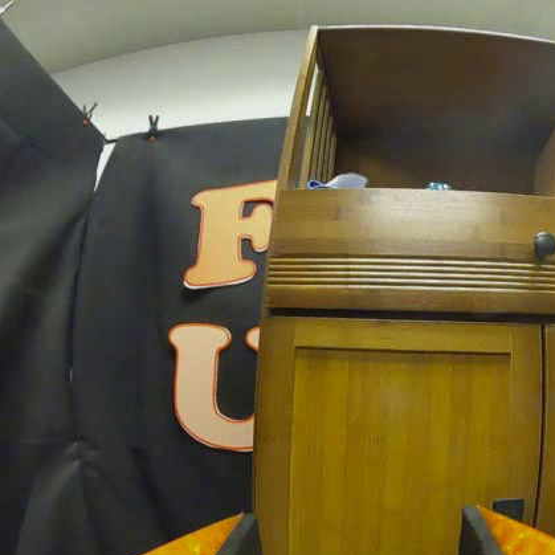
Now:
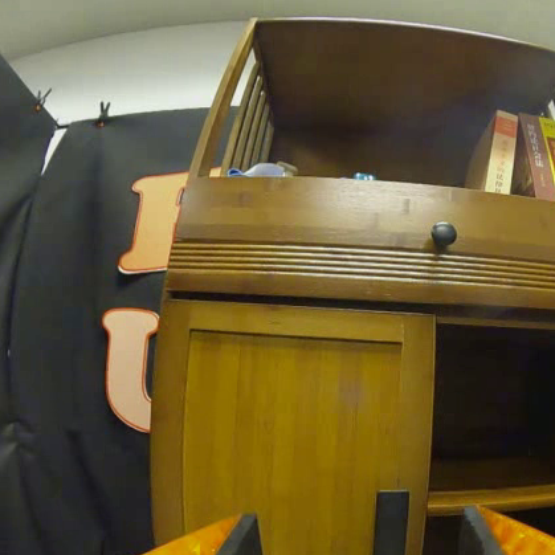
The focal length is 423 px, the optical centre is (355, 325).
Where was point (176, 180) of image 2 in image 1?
[238, 193]
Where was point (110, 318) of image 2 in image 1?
[177, 334]
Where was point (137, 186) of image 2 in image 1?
[196, 199]
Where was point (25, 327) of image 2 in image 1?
[88, 344]
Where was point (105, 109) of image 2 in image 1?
[154, 122]
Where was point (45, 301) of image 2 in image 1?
[108, 317]
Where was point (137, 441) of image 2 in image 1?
[208, 457]
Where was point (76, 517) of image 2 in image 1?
[141, 534]
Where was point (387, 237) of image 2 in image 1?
[487, 248]
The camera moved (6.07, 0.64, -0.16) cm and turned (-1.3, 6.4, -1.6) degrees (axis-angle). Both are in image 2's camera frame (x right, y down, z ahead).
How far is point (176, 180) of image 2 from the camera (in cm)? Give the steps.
Same point in image 1: (238, 193)
Lens distortion: too large to triangulate
Depth ~ 94.0 cm
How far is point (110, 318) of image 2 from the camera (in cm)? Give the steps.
Same point in image 1: (177, 334)
Lens distortion: too large to triangulate
Depth ~ 87.3 cm
